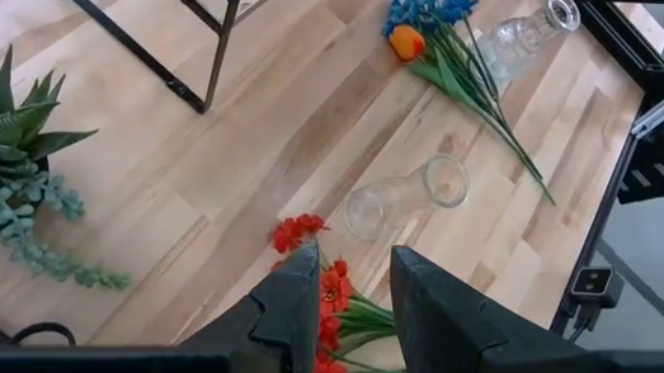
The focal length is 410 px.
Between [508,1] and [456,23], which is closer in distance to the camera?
[456,23]

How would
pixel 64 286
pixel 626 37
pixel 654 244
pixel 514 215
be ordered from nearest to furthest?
pixel 64 286 → pixel 514 215 → pixel 626 37 → pixel 654 244

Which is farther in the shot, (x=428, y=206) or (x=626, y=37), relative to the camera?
(x=626, y=37)

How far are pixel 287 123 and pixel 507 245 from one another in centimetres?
32.1

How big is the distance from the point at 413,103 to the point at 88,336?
431mm

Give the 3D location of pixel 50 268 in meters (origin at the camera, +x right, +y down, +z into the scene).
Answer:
(-0.230, 0.067, 0.326)

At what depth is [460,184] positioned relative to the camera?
0.342m

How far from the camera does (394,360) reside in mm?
432

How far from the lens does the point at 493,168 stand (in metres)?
0.555

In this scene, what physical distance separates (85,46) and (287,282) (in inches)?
16.24

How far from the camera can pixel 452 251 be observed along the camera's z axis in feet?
1.632

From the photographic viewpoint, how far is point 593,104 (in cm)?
67.5

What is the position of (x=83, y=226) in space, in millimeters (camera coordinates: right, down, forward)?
(-216, 35, 350)

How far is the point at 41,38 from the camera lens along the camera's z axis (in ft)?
1.230

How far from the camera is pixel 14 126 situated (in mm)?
261

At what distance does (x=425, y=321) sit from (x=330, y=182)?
38.0 centimetres

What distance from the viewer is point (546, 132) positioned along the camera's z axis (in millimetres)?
614

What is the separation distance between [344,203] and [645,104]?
62.9 centimetres

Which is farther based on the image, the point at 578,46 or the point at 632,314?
the point at 632,314

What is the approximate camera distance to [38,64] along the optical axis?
0.368 metres

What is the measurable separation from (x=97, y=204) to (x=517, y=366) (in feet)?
1.266

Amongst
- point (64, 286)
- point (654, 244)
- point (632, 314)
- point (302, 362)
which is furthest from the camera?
point (654, 244)

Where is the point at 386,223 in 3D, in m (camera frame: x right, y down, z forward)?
(0.061, 0.042, 0.462)
